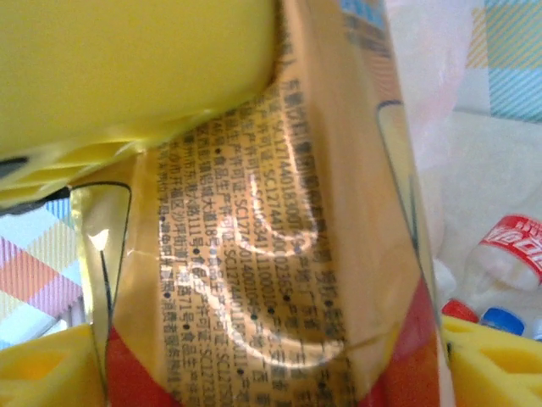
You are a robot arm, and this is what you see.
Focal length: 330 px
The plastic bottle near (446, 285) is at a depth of 32.9cm.
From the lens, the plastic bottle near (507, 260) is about 32.0cm away.
